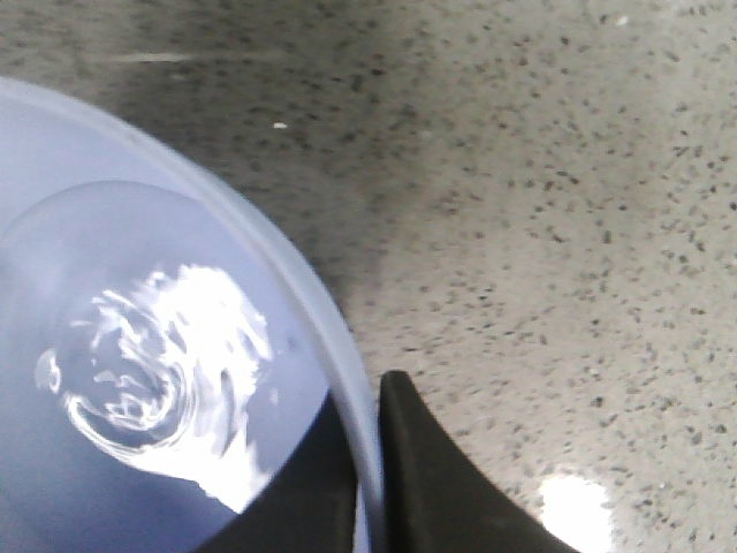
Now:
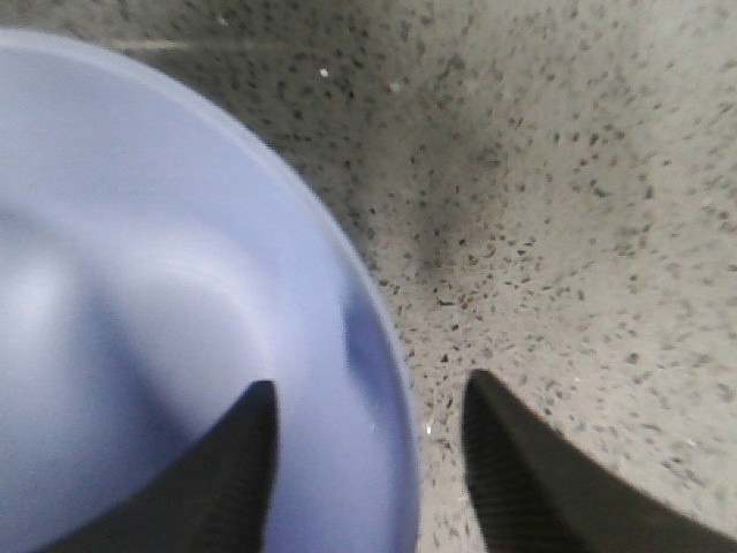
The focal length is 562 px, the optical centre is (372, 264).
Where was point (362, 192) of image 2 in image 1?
[324, 243]
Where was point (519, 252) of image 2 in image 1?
[481, 298]
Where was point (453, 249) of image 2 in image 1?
[414, 296]
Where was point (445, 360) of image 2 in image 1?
hidden
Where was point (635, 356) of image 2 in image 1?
[599, 399]
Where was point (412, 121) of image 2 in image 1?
[370, 171]
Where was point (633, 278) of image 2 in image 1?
[596, 322]
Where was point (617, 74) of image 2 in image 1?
[572, 119]
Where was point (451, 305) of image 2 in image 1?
[416, 351]
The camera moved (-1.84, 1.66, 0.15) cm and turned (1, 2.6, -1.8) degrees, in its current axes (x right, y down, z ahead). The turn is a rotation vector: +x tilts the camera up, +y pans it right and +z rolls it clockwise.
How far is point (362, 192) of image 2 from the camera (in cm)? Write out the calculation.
Same point in image 1: (324, 243)
Lens distortion: small
Corrected for the turn = (324, 243) rotated by (-1, -2.6, 1.8) degrees = (299, 251)
Shift in x = 299 - 362 = -63 px
Pixels from centre = 299 - 372 = -73 px
Depth = (focal length × move right - pixels from centre × move ahead) / shift = (562 × (-1.84) - (-73) × 0.15) / (-63) = (-1034.08 - (-10.95)) / (-63) = -1023.13 / (-63) = 16.2 cm
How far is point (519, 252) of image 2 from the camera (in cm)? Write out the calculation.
Same point in image 1: (481, 298)
Lens distortion: small
Corrected for the turn = (481, 298) rotated by (-1, -2.6, 1.8) degrees = (454, 311)
Shift in x = 454 - 519 = -65 px
Pixels from centre = 454 - 372 = 82 px
Depth = (focal length × move right - pixels from centre × move ahead) / shift = (562 × (-1.84) - 82 × 0.15) / (-65) = (-1034.08 - 12.3) / (-65) = -1046.38 / (-65) = 16.1 cm
